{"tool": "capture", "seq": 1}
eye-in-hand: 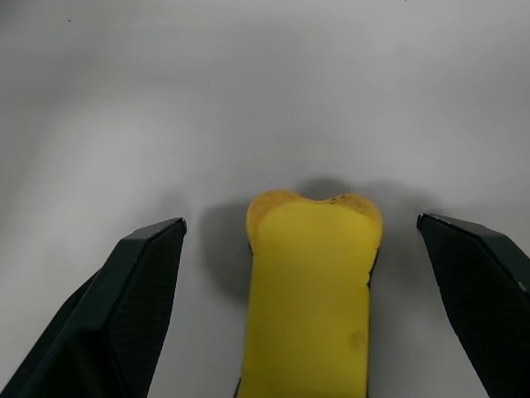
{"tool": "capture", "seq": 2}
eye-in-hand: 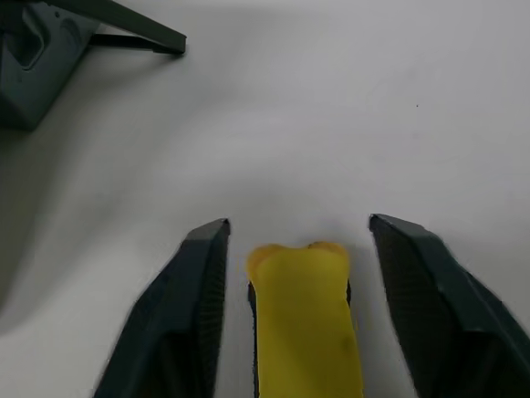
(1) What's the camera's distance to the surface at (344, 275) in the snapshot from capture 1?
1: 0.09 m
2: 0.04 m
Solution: 1
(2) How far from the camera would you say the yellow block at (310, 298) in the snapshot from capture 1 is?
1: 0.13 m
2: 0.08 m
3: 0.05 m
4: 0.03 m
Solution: 2
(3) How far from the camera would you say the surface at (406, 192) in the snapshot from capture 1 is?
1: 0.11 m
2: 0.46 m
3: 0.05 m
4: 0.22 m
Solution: 1
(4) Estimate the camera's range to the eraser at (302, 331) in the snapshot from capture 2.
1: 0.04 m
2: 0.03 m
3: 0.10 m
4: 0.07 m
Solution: 3
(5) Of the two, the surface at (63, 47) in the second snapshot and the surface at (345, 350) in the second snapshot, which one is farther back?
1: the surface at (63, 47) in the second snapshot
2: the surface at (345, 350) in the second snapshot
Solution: 1
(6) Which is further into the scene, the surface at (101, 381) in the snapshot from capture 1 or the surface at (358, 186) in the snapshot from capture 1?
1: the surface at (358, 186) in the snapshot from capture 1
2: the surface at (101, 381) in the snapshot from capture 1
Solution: 1
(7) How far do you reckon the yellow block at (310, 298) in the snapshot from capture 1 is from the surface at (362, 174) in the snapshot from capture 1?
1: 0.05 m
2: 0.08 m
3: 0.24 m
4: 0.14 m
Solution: 1
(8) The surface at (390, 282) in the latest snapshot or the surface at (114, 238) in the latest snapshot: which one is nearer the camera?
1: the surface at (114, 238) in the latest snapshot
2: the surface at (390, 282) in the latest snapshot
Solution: 2
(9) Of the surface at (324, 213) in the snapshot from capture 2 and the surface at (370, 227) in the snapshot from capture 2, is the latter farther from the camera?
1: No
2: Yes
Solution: 1
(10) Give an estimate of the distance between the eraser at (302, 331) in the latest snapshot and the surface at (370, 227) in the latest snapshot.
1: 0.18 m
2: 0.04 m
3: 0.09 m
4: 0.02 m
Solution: 2
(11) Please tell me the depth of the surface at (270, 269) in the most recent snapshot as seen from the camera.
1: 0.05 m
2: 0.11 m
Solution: 2
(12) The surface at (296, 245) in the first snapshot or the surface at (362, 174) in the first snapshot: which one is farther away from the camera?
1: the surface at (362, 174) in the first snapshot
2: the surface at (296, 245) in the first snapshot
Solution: 1
